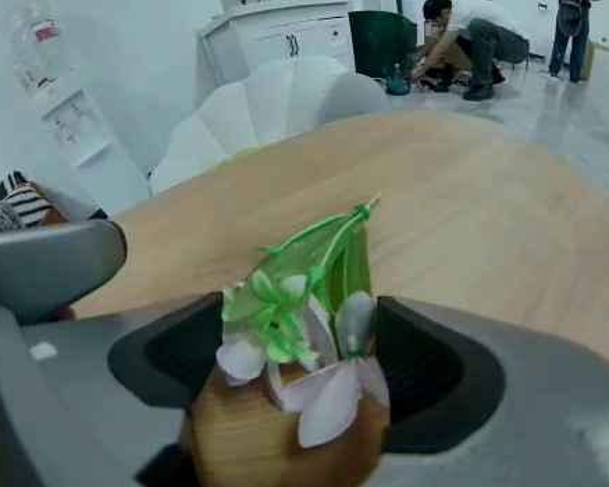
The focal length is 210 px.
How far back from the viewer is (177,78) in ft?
2.988

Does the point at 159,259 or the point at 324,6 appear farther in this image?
the point at 324,6

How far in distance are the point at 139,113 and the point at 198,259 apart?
1400mm

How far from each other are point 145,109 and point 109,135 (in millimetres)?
392

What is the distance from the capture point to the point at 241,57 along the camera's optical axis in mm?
767

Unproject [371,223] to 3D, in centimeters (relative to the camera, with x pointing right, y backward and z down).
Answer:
(4.8, -14.6, -1.3)

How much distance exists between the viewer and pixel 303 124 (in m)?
0.687

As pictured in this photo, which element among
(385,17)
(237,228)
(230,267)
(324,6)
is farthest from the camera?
(385,17)

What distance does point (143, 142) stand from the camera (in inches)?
40.08

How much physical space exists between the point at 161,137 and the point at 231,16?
33.83 inches

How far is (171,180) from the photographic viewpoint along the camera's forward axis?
0.642 meters

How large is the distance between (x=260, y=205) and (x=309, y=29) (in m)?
1.398

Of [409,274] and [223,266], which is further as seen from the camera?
[223,266]

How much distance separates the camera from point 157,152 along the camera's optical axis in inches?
43.86

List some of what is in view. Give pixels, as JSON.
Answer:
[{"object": "small wooden pot", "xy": [274, 450]}, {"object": "artificial plant", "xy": [301, 285]}]

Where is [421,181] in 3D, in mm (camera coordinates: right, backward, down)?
(99, -158, -48)

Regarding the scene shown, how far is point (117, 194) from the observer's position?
83.9cm

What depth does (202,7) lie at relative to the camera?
0.695 m
